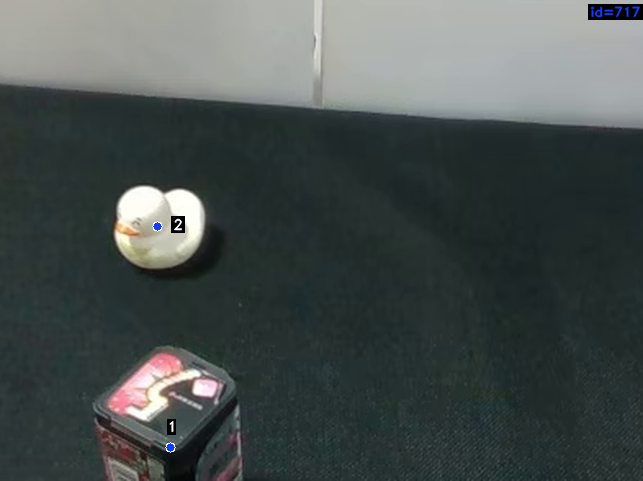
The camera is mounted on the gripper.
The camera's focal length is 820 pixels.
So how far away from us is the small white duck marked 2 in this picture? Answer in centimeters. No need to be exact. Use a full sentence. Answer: Measured from the camera, the small white duck marked 2 is 49 cm away.
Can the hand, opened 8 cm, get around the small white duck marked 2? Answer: Yes.
